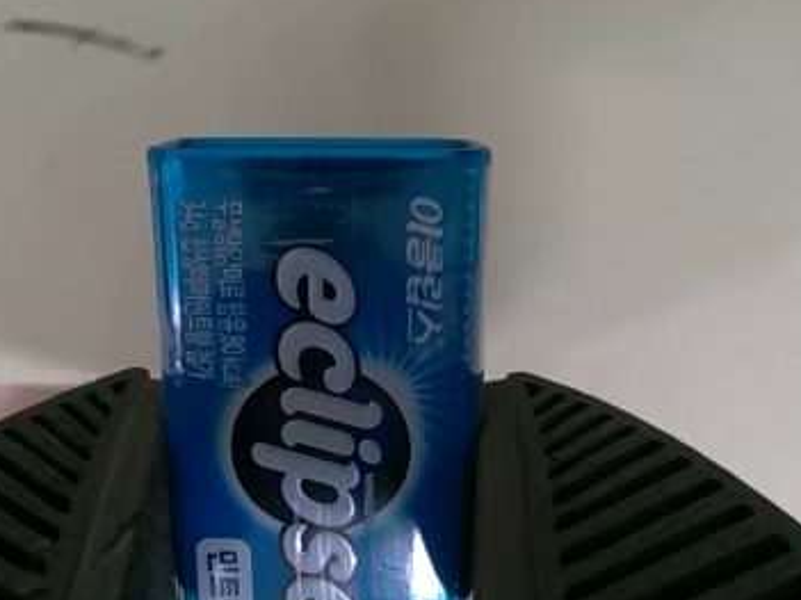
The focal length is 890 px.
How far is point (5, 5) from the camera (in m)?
0.127
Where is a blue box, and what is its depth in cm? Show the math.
Location: (320, 258)
Edges: (167, 438), (473, 438)
Apparent size = 473 - 167 = 306 px
Actual size: about 3.7 cm
Depth = focal length * actual size / apparent size = 890 * 3.7 / 306 = 10.8 cm
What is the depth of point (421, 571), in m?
0.112
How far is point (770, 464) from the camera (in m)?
0.160
